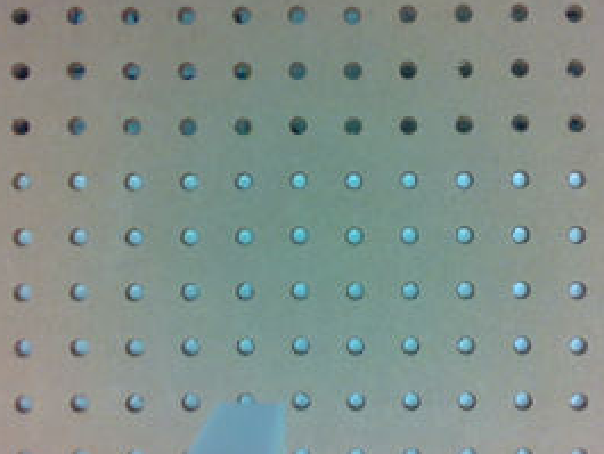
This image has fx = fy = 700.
Depth estimate for the spot at [575, 245], please.
1. 12.8 cm
2. 49.1 cm
3. 31.4 cm
4. 20.1 cm
3. 31.4 cm
Depth reading at the spot at [256, 320]?
1. 46.9 cm
2. 31.7 cm
2. 31.7 cm
What's the z-distance of the spot at [1, 252] from the camera?
1. 32.1 cm
2. 19.4 cm
1. 32.1 cm
depth from camera for the spot at [479, 67]
1. 31.7 cm
2. 90.3 cm
3. 53.5 cm
4. 152.4 cm
1. 31.7 cm
Estimate, in the real 3D scene, the distance from the spot at [570, 122] to the spot at [144, 19].
1. 7.7 cm
2. 19.9 cm
3. 32.0 cm
4. 12.3 cm
2. 19.9 cm
